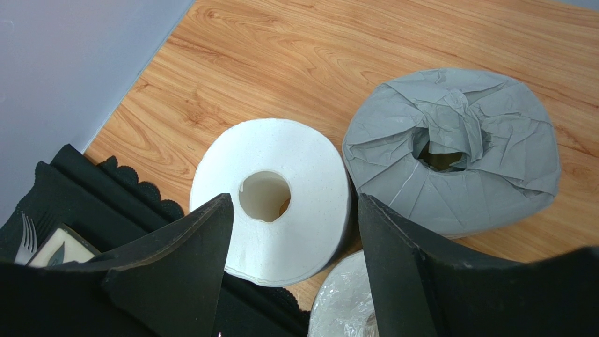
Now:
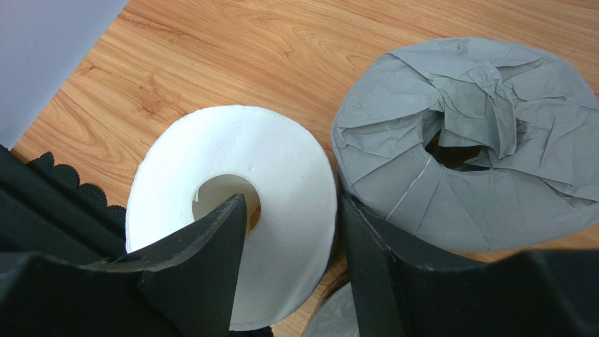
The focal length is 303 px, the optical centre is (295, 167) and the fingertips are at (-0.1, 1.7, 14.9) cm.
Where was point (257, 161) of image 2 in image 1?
[287, 161]
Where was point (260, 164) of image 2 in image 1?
[290, 163]
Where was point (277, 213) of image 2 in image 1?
[303, 200]
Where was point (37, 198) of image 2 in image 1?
[106, 193]
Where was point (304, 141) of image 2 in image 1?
[323, 145]
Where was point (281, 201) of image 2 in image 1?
[306, 191]
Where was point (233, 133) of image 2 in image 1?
[269, 139]
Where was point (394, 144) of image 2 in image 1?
[389, 155]
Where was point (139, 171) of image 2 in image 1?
[197, 170]
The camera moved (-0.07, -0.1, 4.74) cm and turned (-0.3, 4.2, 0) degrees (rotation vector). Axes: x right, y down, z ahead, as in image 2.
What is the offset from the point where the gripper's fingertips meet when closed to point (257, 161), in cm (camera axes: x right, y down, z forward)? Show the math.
Same point in image 1: (287, 161)
Lens distortion: small
Without the rotation = (287, 161) rotated by (0.3, -4.2, 0) degrees = (265, 159)
Parallax in x = 265 − 257 = 8 px, too small to triangulate
Depth by eye ≈ 15.0 cm
Right of the camera = (x − centre x) × depth ÷ focal length = (257 − 295) × 15.0 ÷ 303 = -1.9 cm
Down from the camera = (y − centre y) × depth ÷ focal length = (161 − 167) × 15.0 ÷ 303 = -0.3 cm
Offset = (right, down, depth) − fingertips = (-1.9, -0.3, 15.0) − (-0.1, 1.7, 14.9) = (-1.8, -2.0, 0.1) cm
Between the fingers? no
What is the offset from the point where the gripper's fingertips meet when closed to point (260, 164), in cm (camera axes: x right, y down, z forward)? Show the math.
Same point in image 1: (290, 163)
Lens distortion: small
Without the rotation = (290, 163) rotated by (0.3, -4.2, 0) degrees = (268, 161)
Parallax in x = 268 − 260 = 8 px, too small to triangulate
Depth by eye ≈ 14.9 cm
Right of the camera = (x − centre x) × depth ÷ focal length = (260 − 295) × 14.9 ÷ 303 = -1.7 cm
Down from the camera = (y − centre y) × depth ÷ focal length = (164 − 167) × 14.9 ÷ 303 = -0.1 cm
Offset = (right, down, depth) − fingertips = (-1.7, -0.1, 14.9) − (-0.1, 1.7, 14.9) = (-1.6, -1.8, 0.0) cm
Between the fingers? maybe
